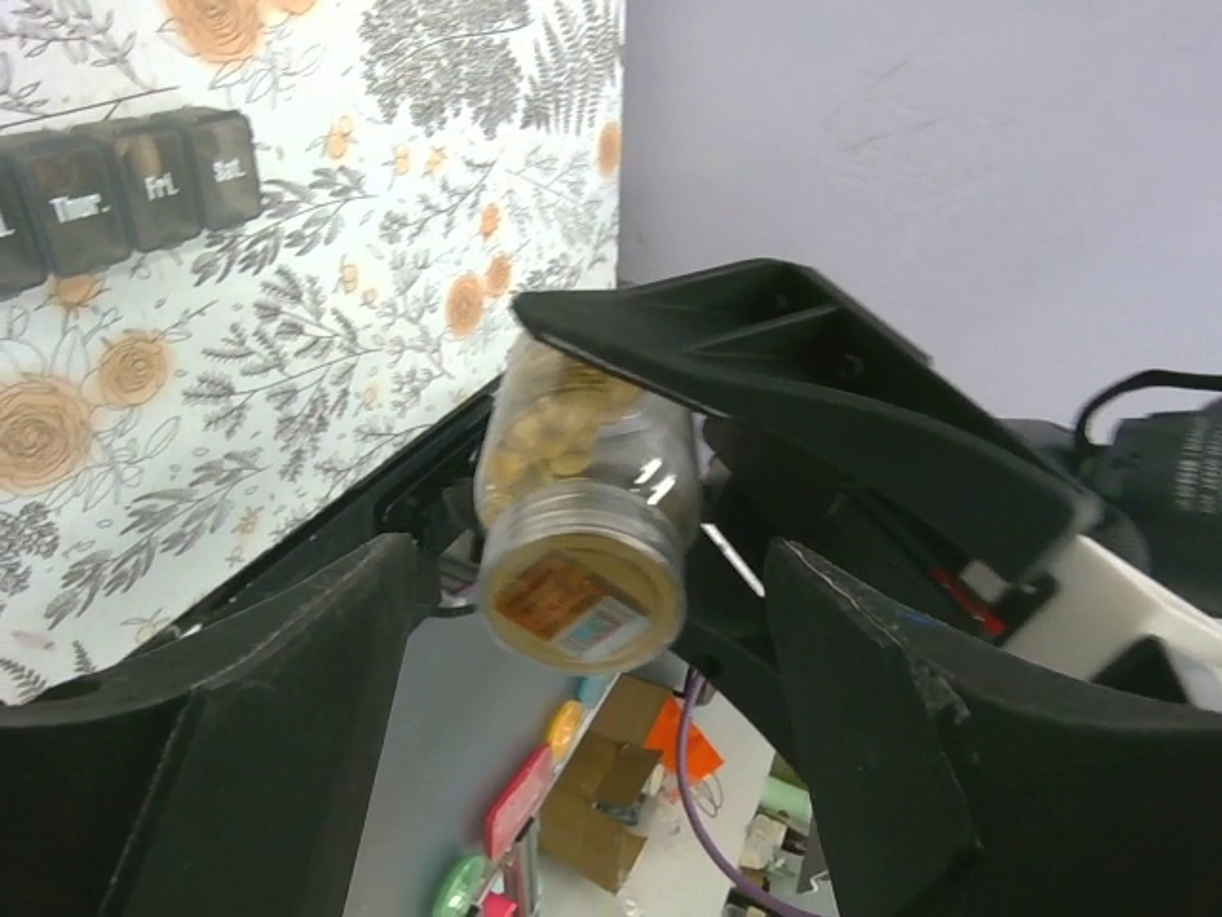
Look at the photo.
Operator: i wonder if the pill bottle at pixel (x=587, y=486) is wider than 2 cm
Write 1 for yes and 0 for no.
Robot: 1
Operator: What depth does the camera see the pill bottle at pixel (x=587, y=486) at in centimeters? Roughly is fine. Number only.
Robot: 14
